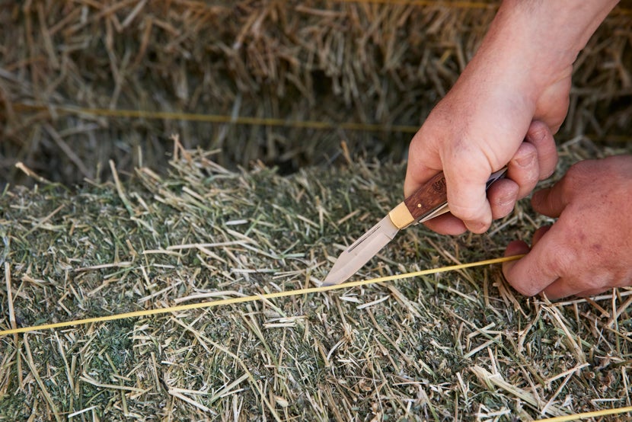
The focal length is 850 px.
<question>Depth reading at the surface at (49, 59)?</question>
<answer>73.7 cm.</answer>
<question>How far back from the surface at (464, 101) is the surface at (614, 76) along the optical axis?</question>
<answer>26.2 cm.</answer>
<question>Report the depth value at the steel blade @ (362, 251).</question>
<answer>49.4 cm.</answer>
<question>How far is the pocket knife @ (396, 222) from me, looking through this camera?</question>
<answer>49.4 cm.</answer>
